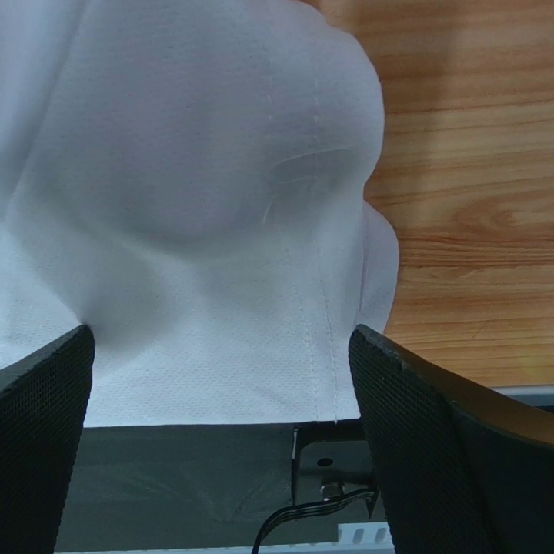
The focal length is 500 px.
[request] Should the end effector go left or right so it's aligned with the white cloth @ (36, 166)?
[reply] left
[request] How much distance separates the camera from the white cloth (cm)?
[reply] 12.1
